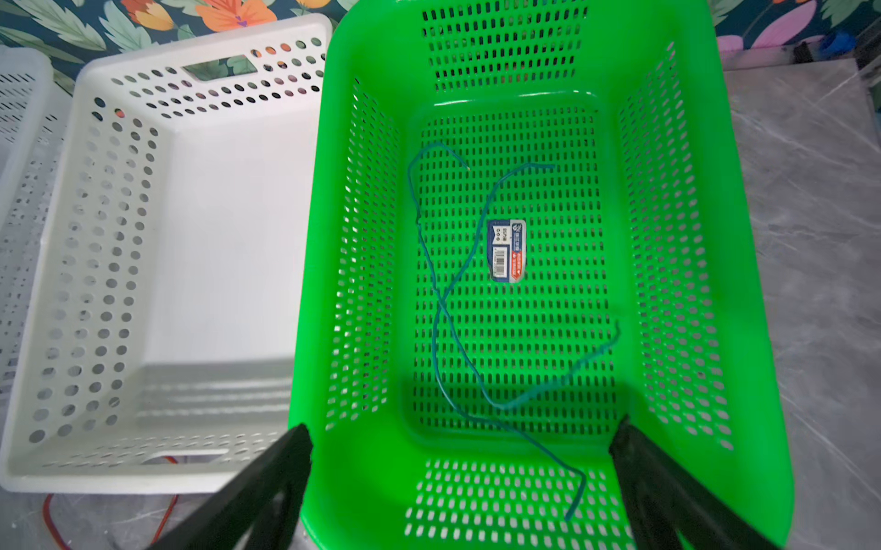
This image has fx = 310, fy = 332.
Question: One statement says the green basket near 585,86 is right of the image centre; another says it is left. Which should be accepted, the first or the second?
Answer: the first

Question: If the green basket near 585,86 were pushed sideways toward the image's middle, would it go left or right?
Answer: left

